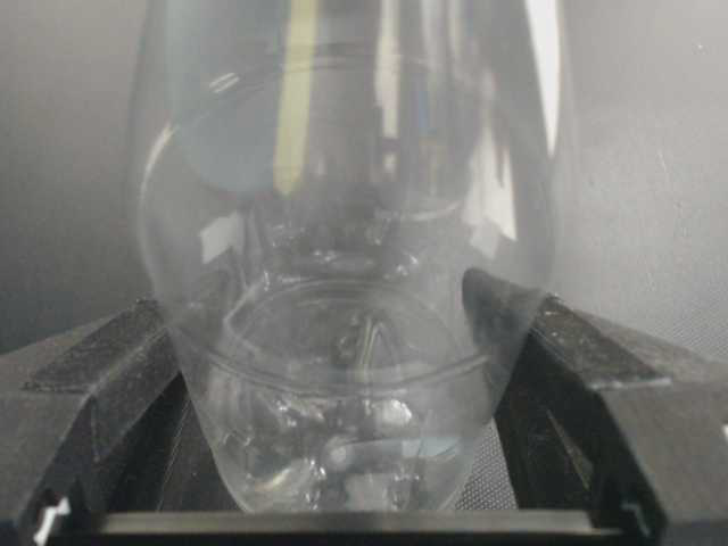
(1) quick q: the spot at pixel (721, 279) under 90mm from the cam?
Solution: no
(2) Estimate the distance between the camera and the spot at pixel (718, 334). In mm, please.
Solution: 184mm
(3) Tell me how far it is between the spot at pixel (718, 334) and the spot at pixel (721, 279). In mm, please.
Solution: 17mm
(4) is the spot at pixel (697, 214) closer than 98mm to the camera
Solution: no
